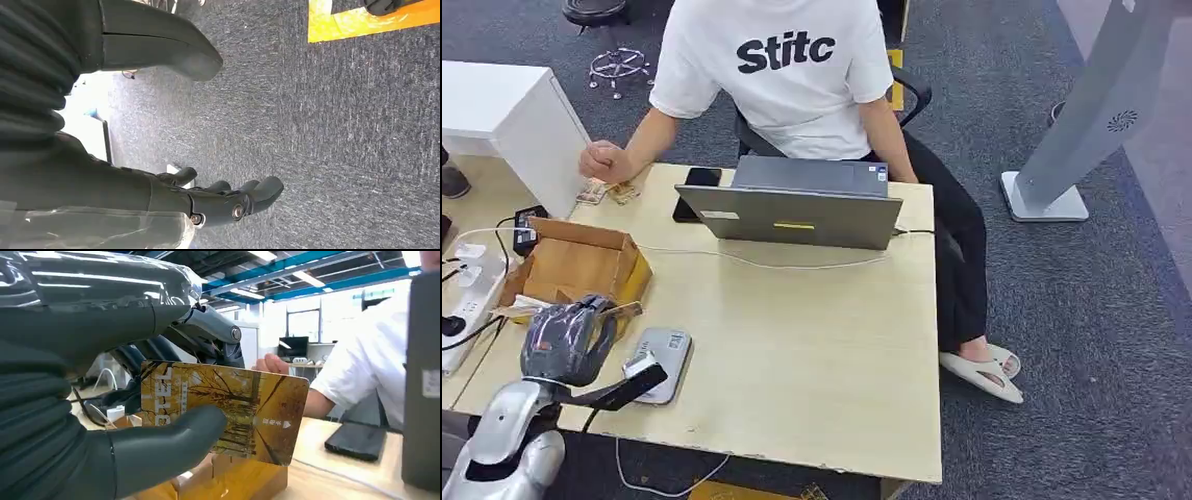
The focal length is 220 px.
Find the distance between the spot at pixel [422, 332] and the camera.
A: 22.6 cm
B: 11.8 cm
A
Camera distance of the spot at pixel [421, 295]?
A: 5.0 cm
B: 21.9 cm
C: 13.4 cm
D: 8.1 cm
B
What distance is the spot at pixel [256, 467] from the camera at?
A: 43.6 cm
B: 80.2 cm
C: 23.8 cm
C
